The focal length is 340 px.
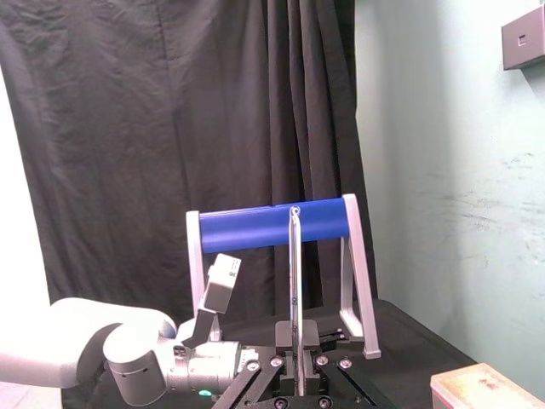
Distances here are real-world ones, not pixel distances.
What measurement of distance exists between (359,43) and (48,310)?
132.2cm

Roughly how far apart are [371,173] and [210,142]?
0.645 meters

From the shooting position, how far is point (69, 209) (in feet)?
4.488

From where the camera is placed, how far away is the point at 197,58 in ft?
3.947

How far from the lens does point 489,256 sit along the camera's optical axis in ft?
2.679

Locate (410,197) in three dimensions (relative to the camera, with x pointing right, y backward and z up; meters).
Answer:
(0.446, -1.113, 0.042)

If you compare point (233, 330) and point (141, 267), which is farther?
point (141, 267)

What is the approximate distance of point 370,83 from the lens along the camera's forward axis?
1261 millimetres

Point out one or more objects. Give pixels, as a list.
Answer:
- thermometer (295, 297)

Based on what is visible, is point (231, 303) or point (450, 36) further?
point (231, 303)

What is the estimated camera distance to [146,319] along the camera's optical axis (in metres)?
0.403

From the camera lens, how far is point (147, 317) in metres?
0.409

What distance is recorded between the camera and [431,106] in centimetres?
94.6

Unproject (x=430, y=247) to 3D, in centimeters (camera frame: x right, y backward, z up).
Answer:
(48.2, -104.3, -11.8)

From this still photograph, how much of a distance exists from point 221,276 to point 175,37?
1184 millimetres

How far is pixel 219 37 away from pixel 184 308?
1.038m

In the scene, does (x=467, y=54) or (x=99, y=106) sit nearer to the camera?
(x=467, y=54)

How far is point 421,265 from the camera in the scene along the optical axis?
1.104 metres
